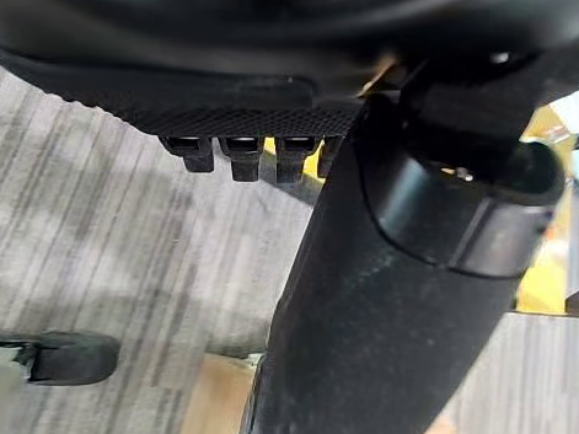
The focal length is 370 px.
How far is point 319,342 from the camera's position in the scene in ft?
0.23

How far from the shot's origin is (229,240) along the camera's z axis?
660 mm

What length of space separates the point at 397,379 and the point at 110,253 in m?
0.56

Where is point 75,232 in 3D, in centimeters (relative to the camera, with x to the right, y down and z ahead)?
(-31.4, 2.4, 52.3)

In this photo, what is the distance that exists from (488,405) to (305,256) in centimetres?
133.9

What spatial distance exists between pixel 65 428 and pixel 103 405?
5.2 centimetres

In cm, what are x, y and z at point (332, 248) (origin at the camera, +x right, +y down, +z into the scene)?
(0.7, 0.6, 6.6)

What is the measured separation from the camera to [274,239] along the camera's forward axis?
723 mm

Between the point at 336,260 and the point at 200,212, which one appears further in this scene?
the point at 200,212

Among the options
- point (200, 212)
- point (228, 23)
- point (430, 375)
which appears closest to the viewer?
point (228, 23)

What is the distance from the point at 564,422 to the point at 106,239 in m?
1.76

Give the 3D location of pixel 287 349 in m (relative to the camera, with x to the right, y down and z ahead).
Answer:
(-0.001, 0.027, 0.075)

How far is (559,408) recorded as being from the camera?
143.4 centimetres

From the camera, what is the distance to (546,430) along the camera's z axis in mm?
1361

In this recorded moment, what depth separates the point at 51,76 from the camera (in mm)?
58

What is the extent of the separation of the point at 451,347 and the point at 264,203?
25.78 inches

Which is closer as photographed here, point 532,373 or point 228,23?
point 228,23

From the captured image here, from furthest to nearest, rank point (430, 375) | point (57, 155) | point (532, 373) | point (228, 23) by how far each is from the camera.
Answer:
point (532, 373), point (57, 155), point (430, 375), point (228, 23)

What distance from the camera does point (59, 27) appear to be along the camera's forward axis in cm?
4.8

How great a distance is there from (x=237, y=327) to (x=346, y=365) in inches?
24.06

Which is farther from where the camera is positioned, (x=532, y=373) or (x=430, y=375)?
(x=532, y=373)

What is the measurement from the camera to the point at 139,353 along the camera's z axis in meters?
0.56

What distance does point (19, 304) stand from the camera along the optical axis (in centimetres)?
48.6
